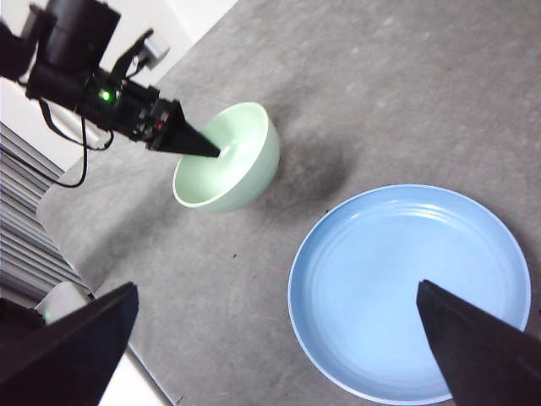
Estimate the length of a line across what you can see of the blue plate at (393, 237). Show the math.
Physical size ≈ 19.6 cm
Edges: (319, 370), (489, 211)
Size in pixels = √((489 − 319)² + (370 − 211)²) = 233 px
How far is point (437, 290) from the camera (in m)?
0.111
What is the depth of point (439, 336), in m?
0.107
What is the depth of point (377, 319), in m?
0.336
